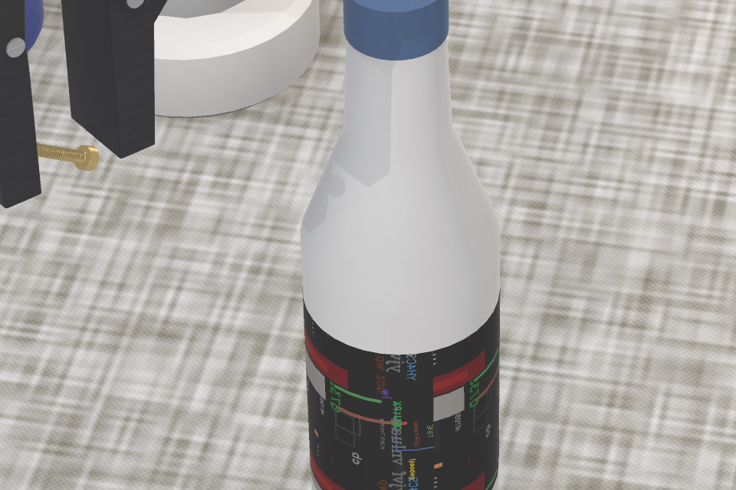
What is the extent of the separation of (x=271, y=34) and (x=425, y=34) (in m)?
0.32

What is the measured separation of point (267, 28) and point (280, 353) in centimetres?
14.7

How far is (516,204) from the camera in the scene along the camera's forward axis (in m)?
1.23

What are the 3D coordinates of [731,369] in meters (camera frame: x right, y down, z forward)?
(0.125, 0.043, 1.164)

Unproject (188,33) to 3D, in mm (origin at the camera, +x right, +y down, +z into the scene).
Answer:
(-67, -79, 1258)

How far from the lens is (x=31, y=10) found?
1.30 m

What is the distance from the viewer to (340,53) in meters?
1.30

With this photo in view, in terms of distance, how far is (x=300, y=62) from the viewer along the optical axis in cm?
128.4

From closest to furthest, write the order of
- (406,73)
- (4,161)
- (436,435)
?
1. (4,161)
2. (406,73)
3. (436,435)

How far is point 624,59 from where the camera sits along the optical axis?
1298 mm

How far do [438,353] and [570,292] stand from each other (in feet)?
0.65

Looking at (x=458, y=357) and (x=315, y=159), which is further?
(x=315, y=159)

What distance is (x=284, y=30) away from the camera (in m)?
1.26

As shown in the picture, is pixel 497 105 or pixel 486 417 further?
pixel 497 105

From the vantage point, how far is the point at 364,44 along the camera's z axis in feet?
3.12

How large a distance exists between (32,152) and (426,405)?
0.985 ft

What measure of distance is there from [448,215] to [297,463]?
17.7 centimetres

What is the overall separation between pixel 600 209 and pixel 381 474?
226 millimetres

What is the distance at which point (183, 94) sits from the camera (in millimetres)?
1264

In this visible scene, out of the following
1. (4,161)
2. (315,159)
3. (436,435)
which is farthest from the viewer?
(315,159)

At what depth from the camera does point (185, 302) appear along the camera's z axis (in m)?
1.20

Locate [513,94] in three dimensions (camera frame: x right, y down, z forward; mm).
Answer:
(55, -57, 1283)
